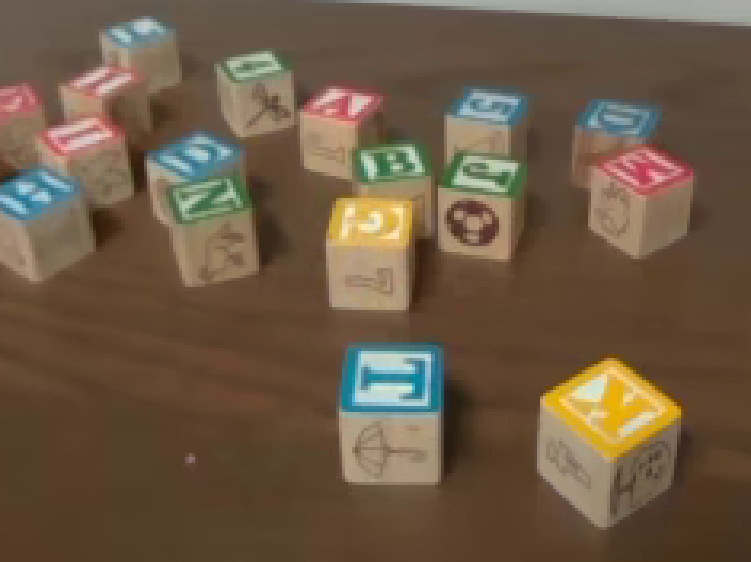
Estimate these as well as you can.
Estimate the cube at (608, 439)'s real width, not how big it looks in the image.
Options: 272 mm | 150 mm | 82 mm | 45 mm
Answer:
45 mm
